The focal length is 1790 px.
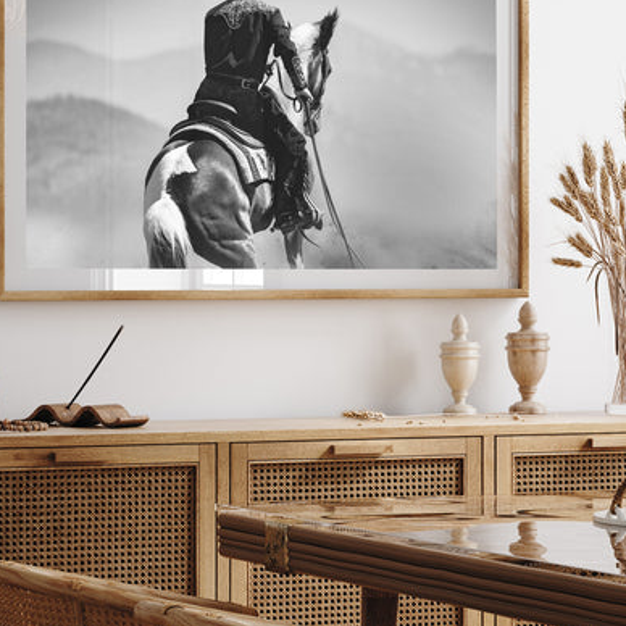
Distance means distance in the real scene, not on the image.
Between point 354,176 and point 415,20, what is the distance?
459 millimetres

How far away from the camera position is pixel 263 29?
4656 millimetres

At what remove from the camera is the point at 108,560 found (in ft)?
13.6

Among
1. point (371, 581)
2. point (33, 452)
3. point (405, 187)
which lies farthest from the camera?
point (405, 187)

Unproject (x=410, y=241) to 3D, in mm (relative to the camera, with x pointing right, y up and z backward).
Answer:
(261, 192, -4772)

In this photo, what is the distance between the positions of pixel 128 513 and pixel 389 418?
0.76m

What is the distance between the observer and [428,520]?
2.86 meters

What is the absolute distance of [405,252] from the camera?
188 inches

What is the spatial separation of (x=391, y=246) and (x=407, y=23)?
0.60 metres

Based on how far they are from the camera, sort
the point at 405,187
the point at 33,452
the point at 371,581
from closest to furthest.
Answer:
the point at 371,581
the point at 33,452
the point at 405,187

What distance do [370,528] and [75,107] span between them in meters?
2.08

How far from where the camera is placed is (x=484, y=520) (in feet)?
9.43

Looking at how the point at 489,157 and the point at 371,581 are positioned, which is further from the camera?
the point at 489,157

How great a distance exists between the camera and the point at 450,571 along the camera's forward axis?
2453 mm

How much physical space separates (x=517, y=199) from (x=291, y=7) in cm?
81

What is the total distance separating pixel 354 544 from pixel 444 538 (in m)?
0.13

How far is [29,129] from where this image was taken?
4.48 m

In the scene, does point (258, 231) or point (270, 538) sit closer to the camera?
point (270, 538)

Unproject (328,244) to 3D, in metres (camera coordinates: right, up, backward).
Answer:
(0.04, 0.18, -4.70)

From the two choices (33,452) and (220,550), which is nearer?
(220,550)

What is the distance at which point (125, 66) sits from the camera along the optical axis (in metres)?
4.56

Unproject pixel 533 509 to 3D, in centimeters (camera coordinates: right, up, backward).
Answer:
(38, -33, -306)

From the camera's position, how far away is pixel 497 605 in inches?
93.6
